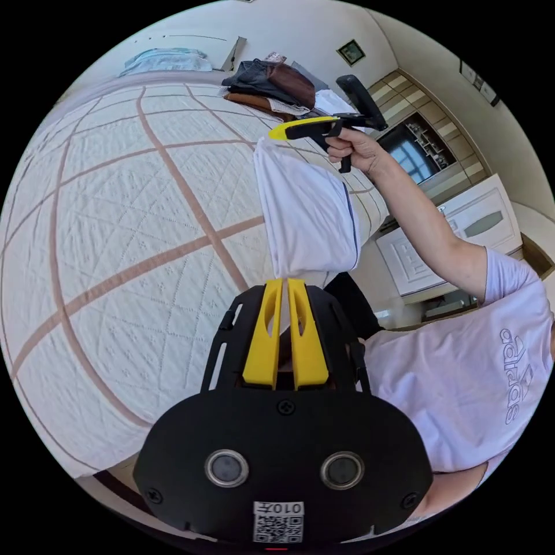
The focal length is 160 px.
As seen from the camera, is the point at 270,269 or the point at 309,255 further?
the point at 309,255

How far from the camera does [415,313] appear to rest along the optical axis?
248.5 centimetres

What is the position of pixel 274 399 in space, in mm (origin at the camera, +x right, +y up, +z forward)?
(-2, -41, 49)

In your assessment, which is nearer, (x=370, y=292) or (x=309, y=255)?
(x=309, y=255)

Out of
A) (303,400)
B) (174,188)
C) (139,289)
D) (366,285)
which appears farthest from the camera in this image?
(366,285)

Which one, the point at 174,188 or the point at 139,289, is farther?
the point at 174,188

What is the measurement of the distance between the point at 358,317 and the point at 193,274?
47.0cm

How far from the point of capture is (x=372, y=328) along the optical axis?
46.7 centimetres

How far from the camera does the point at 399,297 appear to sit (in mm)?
2171

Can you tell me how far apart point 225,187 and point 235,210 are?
0.153ft

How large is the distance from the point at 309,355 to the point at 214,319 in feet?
0.407

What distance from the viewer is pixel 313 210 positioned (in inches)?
12.04

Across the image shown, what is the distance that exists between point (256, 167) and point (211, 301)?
26.2 cm

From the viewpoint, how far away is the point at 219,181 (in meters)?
0.207

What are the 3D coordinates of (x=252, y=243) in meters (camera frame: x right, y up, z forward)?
(-0.035, 0.054, 0.208)

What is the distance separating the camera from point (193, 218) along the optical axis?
0.560 feet

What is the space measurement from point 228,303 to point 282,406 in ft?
0.460

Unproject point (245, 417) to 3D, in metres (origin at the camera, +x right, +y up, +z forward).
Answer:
(-0.011, -0.045, 0.043)

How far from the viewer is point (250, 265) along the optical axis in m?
0.198

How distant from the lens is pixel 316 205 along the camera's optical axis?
12.47 inches

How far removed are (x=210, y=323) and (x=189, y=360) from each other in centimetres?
4.5

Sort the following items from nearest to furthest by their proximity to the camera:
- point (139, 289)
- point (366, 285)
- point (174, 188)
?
point (139, 289) < point (174, 188) < point (366, 285)

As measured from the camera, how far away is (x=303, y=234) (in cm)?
27.2
